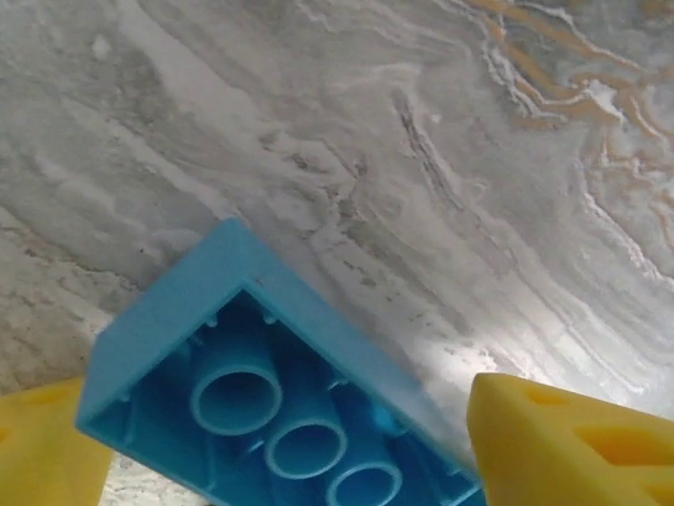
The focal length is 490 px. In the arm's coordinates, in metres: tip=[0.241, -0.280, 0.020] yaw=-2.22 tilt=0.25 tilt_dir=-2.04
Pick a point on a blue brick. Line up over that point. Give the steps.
Blue brick: at (291, 384)
Spot straight below the gripper: (291, 401)
Error right in the picture ≈ -0.002 m
Error up in the picture ≈ 0.015 m
Picture right, in the arm's axes = (cos(yaw), sin(yaw)) = (cos(-2.22), sin(-2.22)) = (-0.605, -0.797)
Picture up, in the arm's axes = (-sin(yaw), cos(yaw)) = (0.797, -0.605)
Move = error right * picture right + error up * picture up = -0.002 * (-0.605, -0.797) + 0.015 * (0.797, -0.605) = (0.013, -0.007) m
Goal = tip + move = (0.241, -0.280) + (0.013, -0.007) = (0.254, -0.287) m
Distance to move = sqrt(0.013^2 + (-0.007)^2) = 0.015 m
Already lined up (within 0.02 m)? 0.015 < 0.02, so yes
